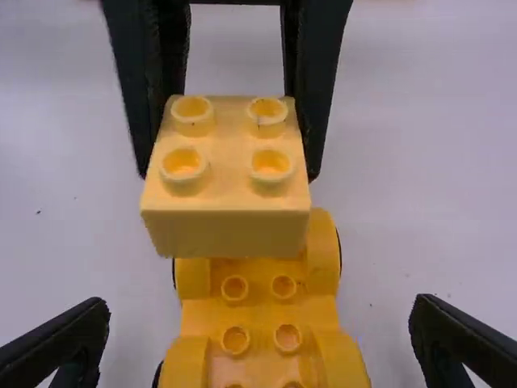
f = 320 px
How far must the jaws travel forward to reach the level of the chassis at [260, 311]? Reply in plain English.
0.006 metres ahead.

